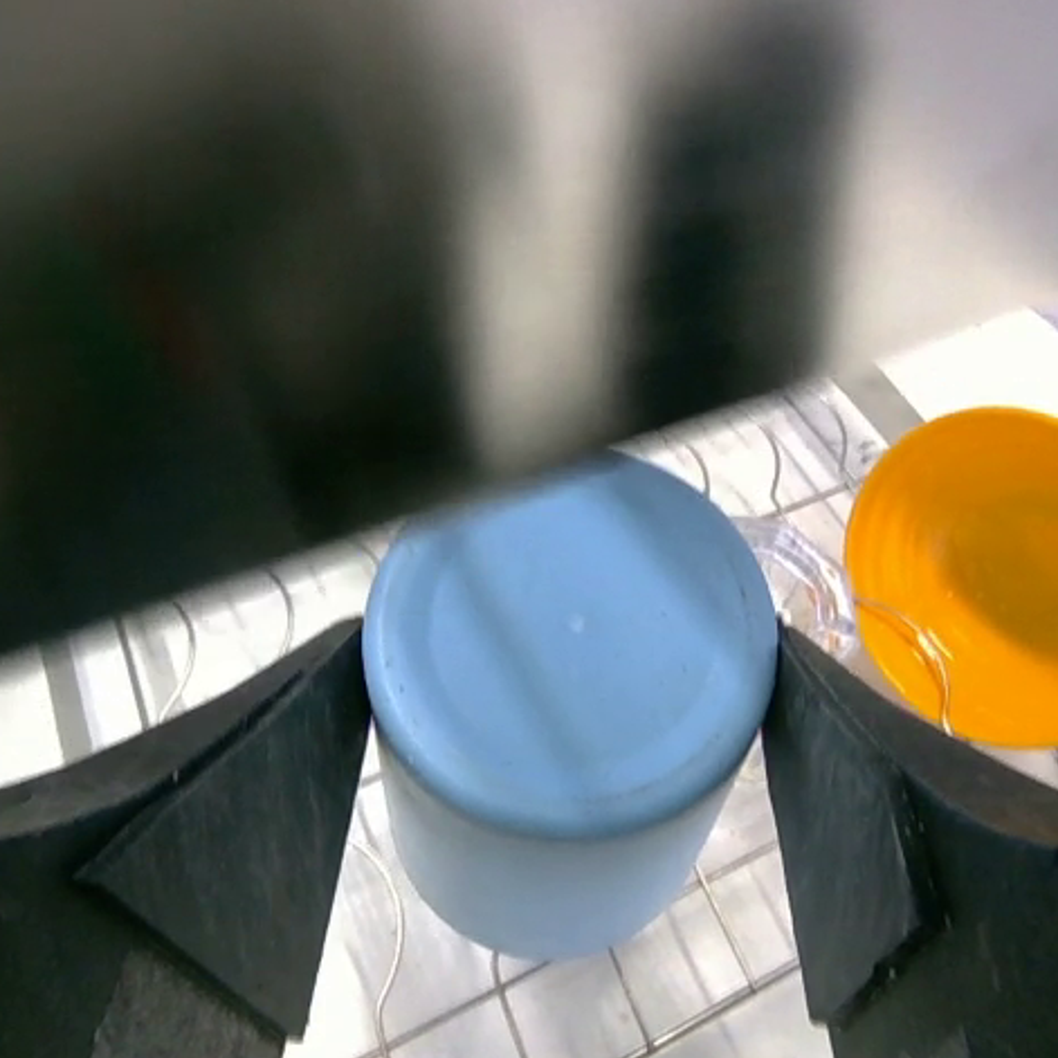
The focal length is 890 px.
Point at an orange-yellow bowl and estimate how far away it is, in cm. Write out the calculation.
Position in the image: (1005, 531)
Endpoints: (982, 410), (1047, 747)
Span in pixels = √((1047 - 982)² + (747 - 410)²) = 343 px
Actual span ≈ 12.4 cm
Depth = focal length · actual span / span in pixels = 890 · 12.4 / 343 = 32.2 cm
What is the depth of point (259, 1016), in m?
0.097
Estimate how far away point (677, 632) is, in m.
0.128
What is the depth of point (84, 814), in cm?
6.5
